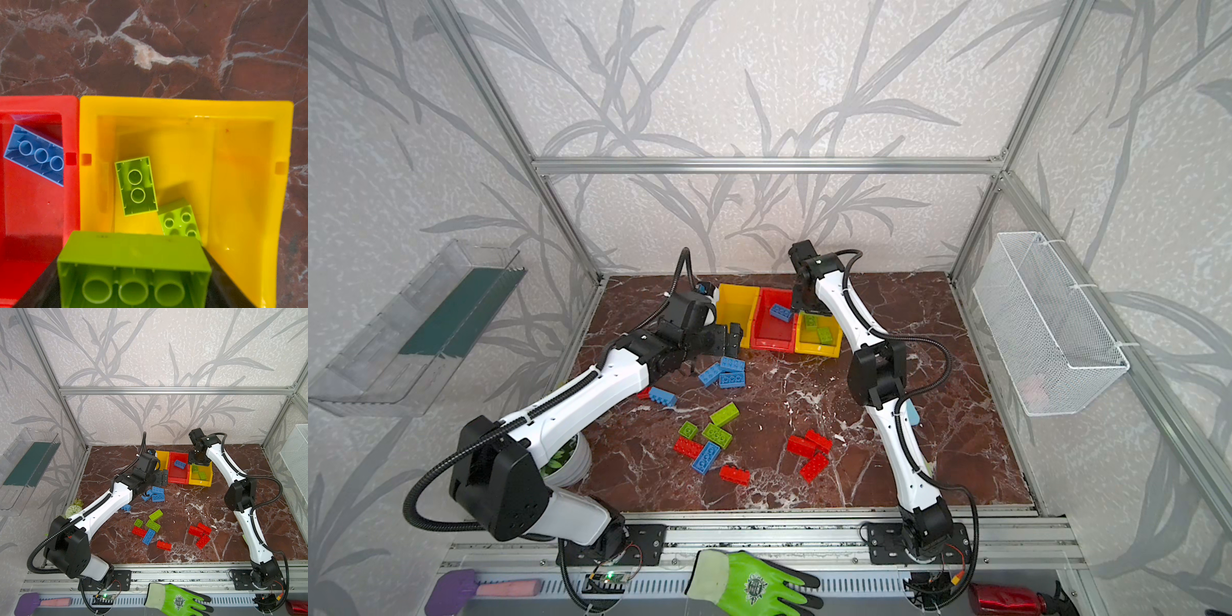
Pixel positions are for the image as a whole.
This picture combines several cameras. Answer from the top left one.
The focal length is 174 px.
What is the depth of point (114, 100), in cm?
10.0
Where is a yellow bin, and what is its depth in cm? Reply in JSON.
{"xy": [242, 187], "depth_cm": 12.4}
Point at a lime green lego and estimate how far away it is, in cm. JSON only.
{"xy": [135, 254], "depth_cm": 6.9}
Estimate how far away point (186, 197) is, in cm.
17.8
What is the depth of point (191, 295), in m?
0.068
